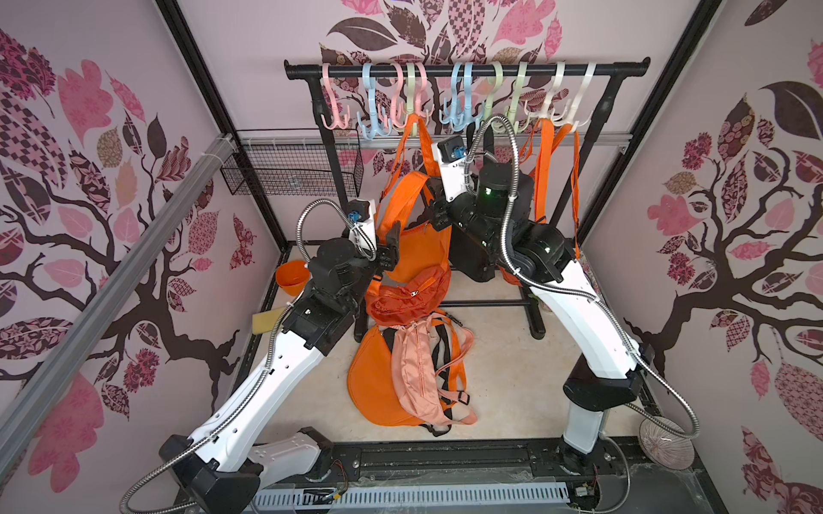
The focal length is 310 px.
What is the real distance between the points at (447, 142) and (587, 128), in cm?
40.5
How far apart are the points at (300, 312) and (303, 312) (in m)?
0.005
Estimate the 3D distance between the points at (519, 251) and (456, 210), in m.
0.124
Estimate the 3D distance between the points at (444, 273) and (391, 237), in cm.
26.9
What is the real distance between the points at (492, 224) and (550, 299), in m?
0.133
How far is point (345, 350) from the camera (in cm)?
94.6
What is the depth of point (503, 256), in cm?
41.3
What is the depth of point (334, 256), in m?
0.449
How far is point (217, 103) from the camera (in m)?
0.825
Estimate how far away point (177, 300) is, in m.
0.732
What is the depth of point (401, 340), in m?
0.908
